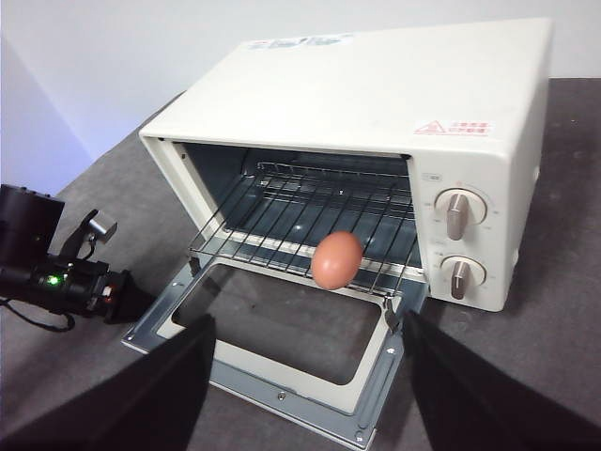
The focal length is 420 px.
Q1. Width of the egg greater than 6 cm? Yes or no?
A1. No.

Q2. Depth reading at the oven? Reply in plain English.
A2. The estimated depth of the oven from the camera is 34.2 cm.

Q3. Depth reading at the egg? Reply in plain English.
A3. As far as I can tell, the egg is 37.4 cm from the camera.

